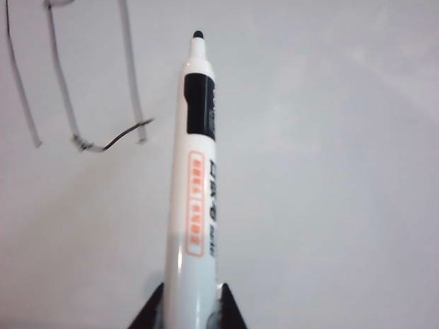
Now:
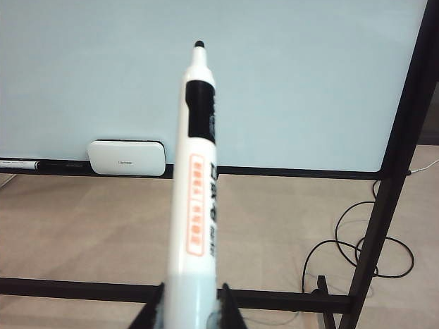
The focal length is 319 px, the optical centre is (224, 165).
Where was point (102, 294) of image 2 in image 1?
out of view
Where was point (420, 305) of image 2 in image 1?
out of view
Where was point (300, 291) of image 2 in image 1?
out of view
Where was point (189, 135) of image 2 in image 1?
moved
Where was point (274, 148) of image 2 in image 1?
out of view
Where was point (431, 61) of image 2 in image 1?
out of view
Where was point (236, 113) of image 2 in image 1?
[300, 319]
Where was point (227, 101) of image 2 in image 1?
[291, 309]
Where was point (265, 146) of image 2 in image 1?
out of view
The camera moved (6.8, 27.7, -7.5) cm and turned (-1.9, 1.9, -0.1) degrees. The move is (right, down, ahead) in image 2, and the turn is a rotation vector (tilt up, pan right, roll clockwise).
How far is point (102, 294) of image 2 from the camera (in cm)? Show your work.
Same point in image 1: out of view, so can't triangulate
Estimated depth ≈ 74.8 cm
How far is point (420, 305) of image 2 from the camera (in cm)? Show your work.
Same point in image 1: out of view, so can't triangulate
Estimated depth ≈ 109.6 cm
